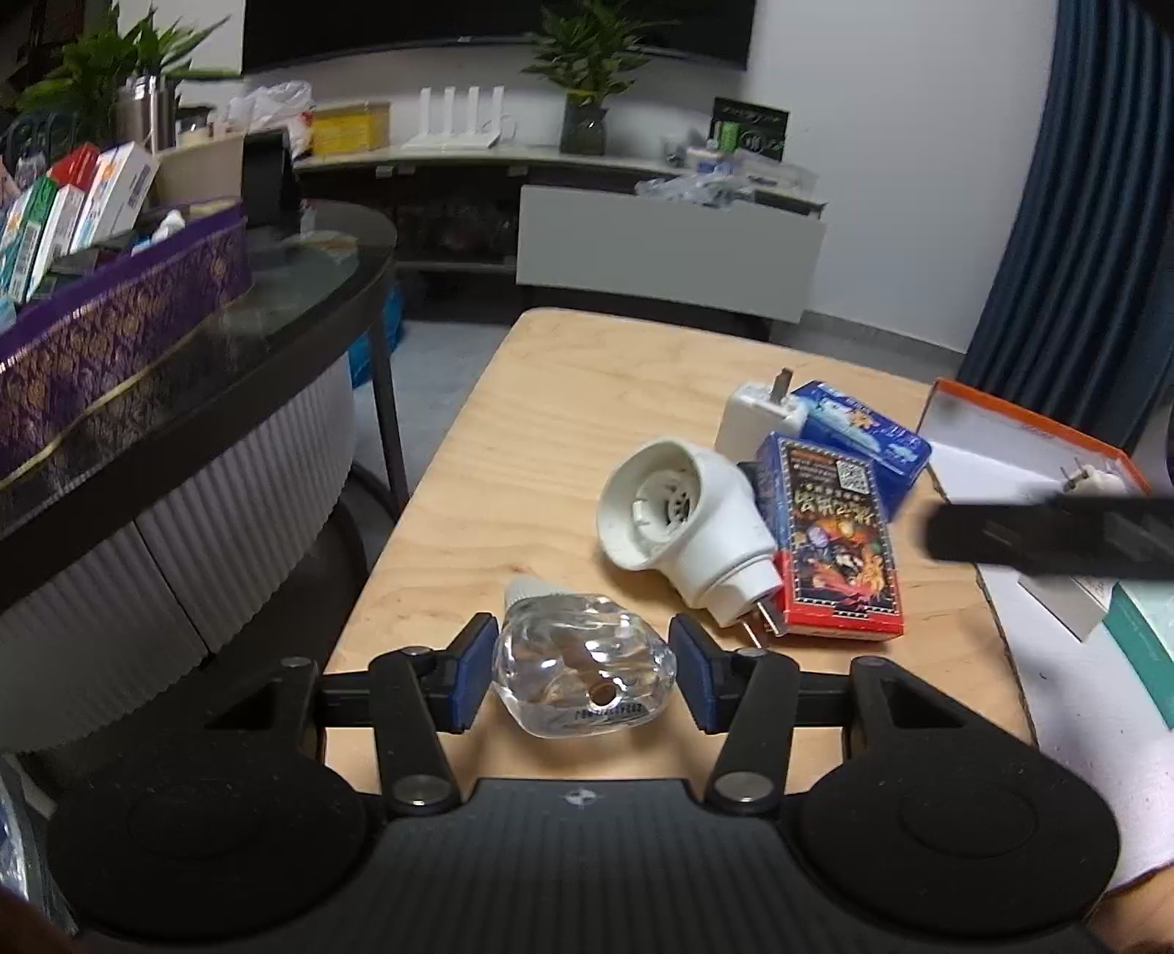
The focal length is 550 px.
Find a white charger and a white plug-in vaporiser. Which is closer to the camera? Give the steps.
White charger: pixel (756, 412), depth ~ 27.3 cm
White plug-in vaporiser: pixel (679, 511), depth ~ 21.0 cm
Depths: 21.0 < 27.3
Closer to the camera: white plug-in vaporiser
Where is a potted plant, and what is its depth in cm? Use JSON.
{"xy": [588, 48], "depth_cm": 88.4}
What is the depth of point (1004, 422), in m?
0.322
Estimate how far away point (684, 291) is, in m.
1.052
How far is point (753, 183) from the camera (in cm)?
101.8
